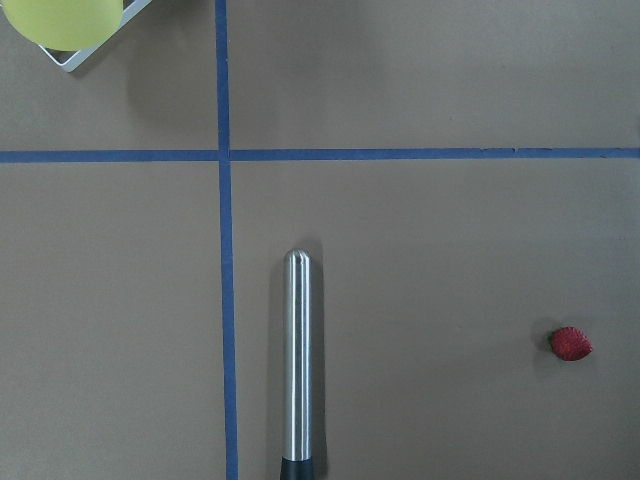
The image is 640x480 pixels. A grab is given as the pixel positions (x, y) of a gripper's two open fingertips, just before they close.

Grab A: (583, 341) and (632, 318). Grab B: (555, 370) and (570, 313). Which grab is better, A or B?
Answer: B

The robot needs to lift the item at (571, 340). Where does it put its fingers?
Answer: [[555, 369], [570, 314]]

